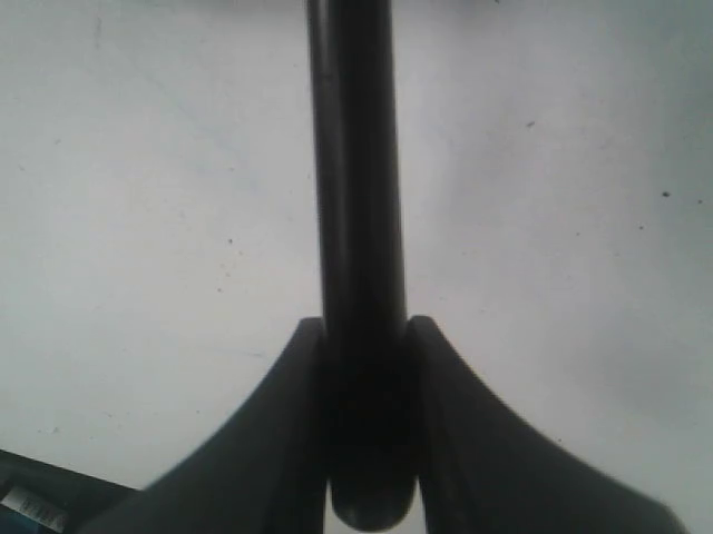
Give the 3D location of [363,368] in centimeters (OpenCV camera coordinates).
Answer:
(0.2, 2.3, 10.2)

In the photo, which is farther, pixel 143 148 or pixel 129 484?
pixel 129 484

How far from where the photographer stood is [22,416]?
19.3 cm

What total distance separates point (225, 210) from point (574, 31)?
3.62 inches

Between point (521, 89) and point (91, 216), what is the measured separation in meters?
0.115

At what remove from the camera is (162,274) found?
157mm

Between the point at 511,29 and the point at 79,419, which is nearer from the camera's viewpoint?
the point at 511,29

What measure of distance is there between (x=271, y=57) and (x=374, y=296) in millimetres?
62

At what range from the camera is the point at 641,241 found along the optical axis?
134 millimetres

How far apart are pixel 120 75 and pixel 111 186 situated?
0.030 metres

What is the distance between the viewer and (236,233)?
0.484 ft

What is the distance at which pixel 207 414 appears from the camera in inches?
7.12

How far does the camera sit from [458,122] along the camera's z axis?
0.127 m

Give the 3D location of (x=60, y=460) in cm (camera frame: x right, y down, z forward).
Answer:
(-10.7, 7.9, 20.1)

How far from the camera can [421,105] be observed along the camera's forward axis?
4.95 inches

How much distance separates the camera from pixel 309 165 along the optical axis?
13.6 centimetres

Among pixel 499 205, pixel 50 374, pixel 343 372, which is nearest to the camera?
pixel 343 372

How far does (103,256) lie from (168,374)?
0.143 feet

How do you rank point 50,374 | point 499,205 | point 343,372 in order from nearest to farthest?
point 343,372
point 499,205
point 50,374

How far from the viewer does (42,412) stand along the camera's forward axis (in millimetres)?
191

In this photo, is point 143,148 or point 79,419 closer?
point 143,148

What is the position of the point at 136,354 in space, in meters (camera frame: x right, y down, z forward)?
(-0.068, 0.035, 0.172)
